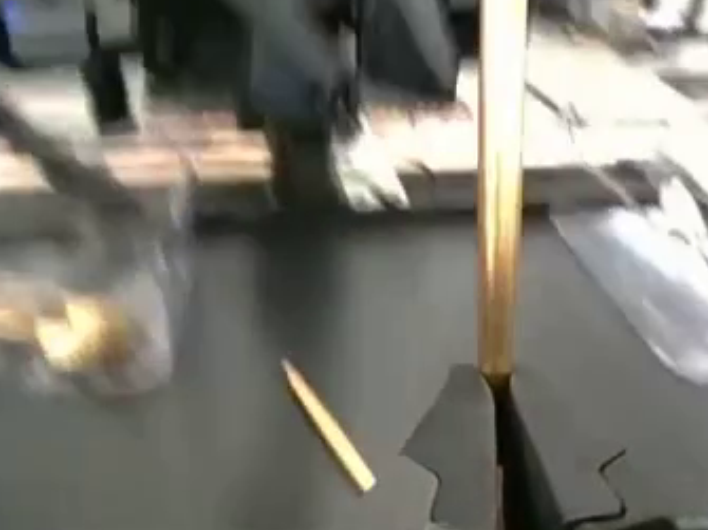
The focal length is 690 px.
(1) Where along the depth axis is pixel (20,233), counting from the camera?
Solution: 53.0 cm
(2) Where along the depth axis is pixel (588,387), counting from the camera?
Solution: 41.8 cm
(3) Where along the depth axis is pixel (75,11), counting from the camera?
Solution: 20.8 cm
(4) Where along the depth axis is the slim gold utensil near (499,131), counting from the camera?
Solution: 9.8 cm
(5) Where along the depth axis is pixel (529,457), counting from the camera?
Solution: 7.2 cm
